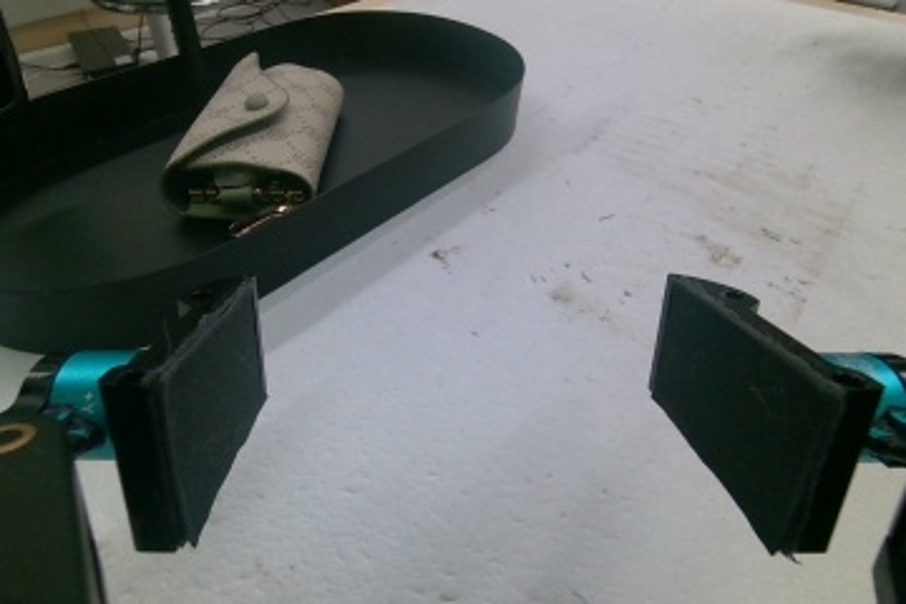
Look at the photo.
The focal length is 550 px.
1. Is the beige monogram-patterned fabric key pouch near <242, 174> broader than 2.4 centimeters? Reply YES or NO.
YES
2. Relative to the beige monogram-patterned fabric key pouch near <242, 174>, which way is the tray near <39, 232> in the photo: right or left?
Left
